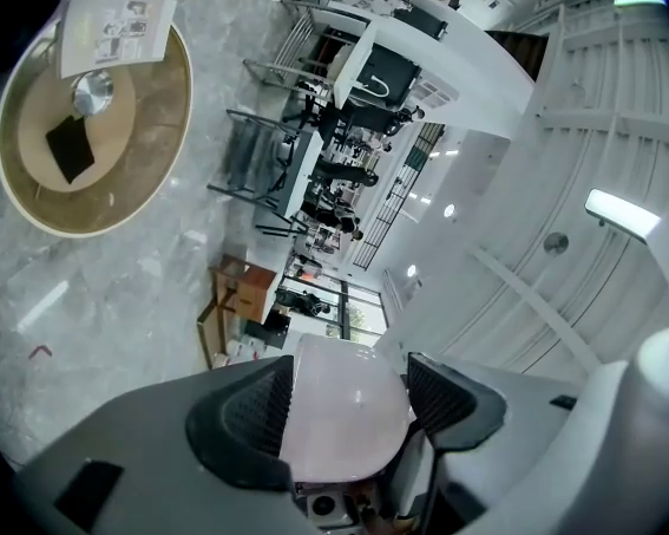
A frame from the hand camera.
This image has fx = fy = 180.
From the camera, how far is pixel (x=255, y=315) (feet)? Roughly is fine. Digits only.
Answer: 7
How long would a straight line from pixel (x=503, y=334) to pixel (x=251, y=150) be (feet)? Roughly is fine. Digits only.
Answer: 10
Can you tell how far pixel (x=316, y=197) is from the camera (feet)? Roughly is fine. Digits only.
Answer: 6
